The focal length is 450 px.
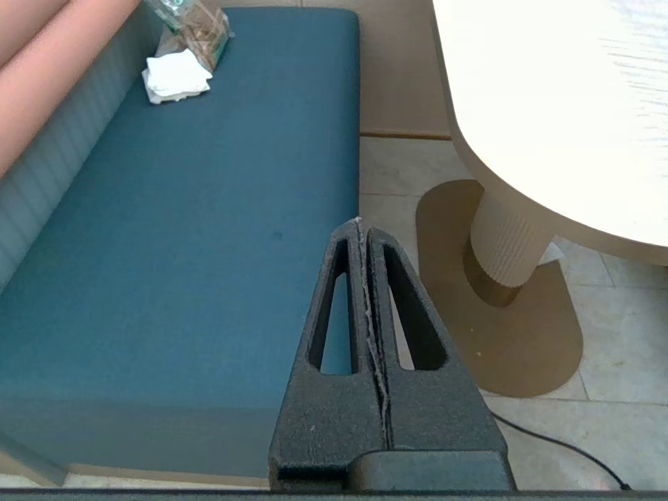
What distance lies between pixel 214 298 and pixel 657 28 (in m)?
0.651

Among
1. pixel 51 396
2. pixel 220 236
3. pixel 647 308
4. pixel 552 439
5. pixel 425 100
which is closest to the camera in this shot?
pixel 51 396

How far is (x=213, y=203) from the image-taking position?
2.391ft

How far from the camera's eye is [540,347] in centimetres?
102.2

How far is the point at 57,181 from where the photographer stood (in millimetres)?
724

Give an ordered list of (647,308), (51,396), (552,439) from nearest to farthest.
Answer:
(51,396) → (552,439) → (647,308)

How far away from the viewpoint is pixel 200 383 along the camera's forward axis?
1.728 ft

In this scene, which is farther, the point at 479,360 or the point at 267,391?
the point at 479,360

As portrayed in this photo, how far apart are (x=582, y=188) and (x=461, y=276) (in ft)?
2.646

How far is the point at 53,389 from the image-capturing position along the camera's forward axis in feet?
1.697

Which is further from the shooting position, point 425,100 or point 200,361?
point 425,100

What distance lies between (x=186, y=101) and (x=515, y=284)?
82.0 centimetres

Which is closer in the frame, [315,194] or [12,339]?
[12,339]

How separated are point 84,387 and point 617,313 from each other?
1.146 meters

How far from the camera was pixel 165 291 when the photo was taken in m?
0.610

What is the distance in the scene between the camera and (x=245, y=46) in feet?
3.577

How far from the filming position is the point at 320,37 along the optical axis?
3.722 feet

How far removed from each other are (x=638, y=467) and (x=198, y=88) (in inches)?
45.62

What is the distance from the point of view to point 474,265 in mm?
1096

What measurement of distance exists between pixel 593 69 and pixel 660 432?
80.8 centimetres

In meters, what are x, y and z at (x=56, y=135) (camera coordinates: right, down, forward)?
(-0.453, -0.188, 0.722)

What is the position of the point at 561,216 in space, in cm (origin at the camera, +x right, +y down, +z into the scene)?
(16.6, -2.5, 33.8)

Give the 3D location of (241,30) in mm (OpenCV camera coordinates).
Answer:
(-237, -558, 1145)
